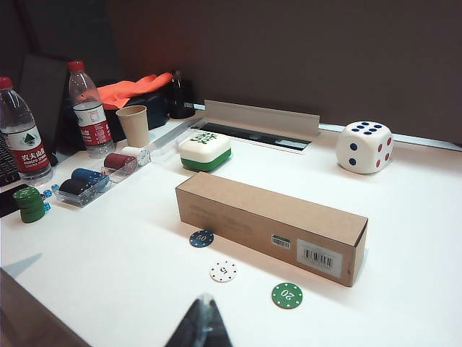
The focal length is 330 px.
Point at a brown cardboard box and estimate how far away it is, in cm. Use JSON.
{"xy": [320, 238], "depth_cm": 41.2}
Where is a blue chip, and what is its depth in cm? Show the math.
Position in the image: (201, 238)
Opposite edges: (190, 238), (213, 238)
Apparent size = 213 - 190 = 23 px
True size ≈ 3.7 cm
Depth = focal length · true size / apparent size = 330 · 3.7 / 23 = 53.1 cm
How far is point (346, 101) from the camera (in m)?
0.78
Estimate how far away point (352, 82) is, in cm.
74.7
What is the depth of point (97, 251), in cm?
51.5
